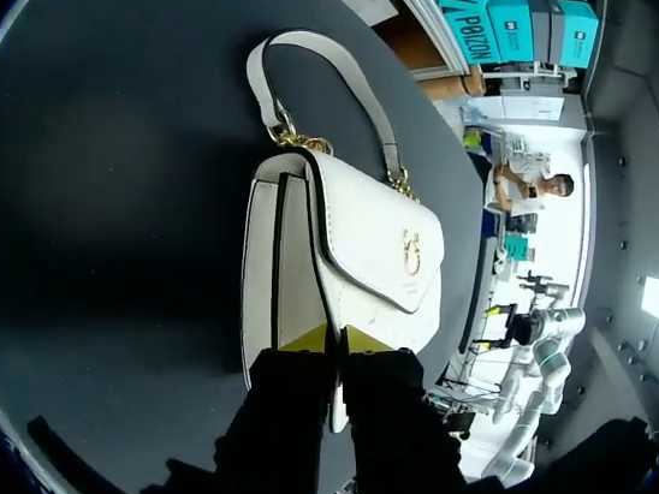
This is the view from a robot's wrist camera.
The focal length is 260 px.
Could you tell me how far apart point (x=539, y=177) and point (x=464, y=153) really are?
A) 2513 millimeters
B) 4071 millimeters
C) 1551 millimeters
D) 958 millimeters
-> C
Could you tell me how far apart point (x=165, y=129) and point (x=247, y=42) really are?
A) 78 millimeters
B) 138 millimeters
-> A
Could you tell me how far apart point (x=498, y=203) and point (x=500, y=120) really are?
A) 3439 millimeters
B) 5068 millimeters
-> A
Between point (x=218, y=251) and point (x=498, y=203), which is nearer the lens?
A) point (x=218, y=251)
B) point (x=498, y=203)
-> A
